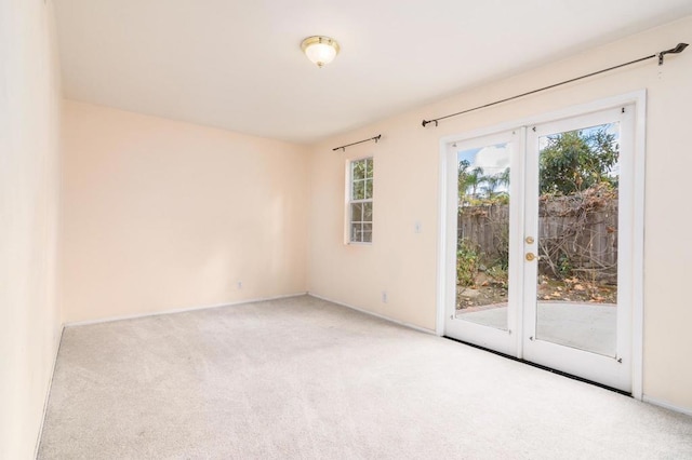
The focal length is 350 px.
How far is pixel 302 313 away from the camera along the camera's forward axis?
4598 mm

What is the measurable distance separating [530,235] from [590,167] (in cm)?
69

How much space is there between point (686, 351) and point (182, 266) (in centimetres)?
492

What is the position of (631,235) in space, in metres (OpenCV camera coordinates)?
(2.01, 0.04, 2.49)

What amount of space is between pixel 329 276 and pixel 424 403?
126 inches

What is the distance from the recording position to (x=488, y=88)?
10.9ft

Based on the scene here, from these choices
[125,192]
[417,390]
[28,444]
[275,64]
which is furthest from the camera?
[125,192]

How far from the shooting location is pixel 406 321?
4109 millimetres

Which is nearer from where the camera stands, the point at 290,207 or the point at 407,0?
the point at 407,0

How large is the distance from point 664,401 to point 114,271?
5.16 metres

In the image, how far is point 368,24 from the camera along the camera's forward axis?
239 centimetres

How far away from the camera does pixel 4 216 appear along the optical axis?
1031mm

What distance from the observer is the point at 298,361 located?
2994mm

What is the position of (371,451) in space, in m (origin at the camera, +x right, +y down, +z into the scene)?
(0.13, 1.13, 1.80)

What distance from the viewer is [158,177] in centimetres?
444

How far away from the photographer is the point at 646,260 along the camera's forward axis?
7.83 feet

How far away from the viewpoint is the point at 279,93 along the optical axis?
3609mm

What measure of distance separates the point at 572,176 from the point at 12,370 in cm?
347

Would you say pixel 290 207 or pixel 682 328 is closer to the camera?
pixel 682 328

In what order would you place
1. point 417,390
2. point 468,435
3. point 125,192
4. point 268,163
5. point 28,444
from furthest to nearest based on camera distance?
point 268,163, point 125,192, point 417,390, point 468,435, point 28,444

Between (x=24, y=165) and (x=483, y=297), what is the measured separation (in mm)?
3439

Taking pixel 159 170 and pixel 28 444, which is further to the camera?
pixel 159 170

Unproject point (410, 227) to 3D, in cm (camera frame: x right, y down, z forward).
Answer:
(74, -3, 407)
